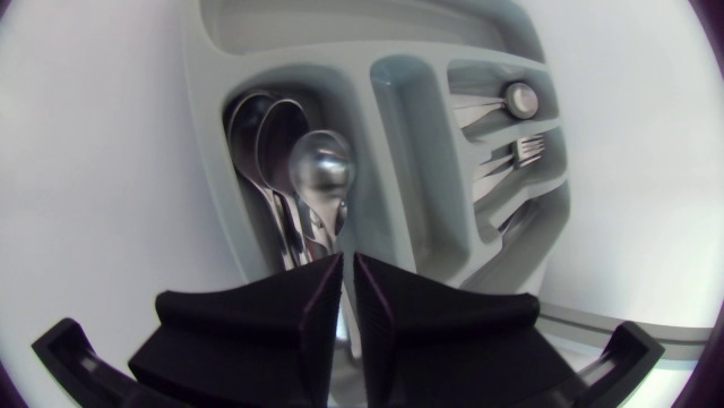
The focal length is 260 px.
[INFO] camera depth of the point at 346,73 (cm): 10
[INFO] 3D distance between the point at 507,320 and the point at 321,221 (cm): 9
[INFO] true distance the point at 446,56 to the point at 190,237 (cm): 17
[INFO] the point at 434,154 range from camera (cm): 14
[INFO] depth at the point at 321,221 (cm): 11
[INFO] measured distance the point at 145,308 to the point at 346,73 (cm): 15
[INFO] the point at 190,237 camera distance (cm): 11
